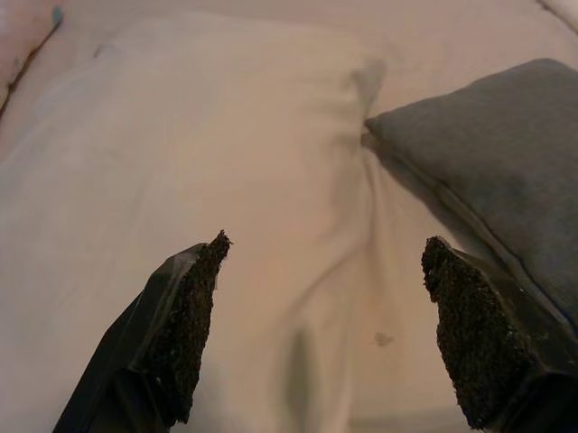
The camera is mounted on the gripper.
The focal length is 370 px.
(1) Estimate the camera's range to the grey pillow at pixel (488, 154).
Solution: The grey pillow at pixel (488, 154) sits about 35.8 cm away.
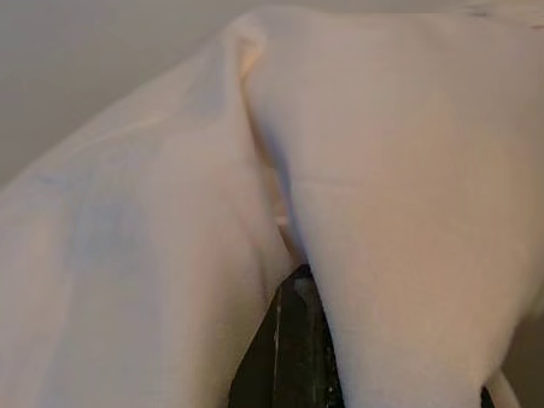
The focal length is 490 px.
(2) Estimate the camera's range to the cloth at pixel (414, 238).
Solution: The cloth at pixel (414, 238) sits about 7.6 cm away.
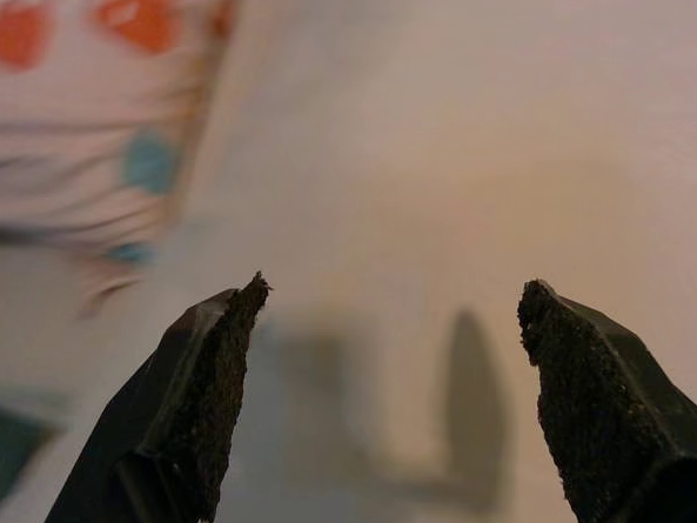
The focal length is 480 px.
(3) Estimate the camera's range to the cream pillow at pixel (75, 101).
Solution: The cream pillow at pixel (75, 101) sits about 35.8 cm away.
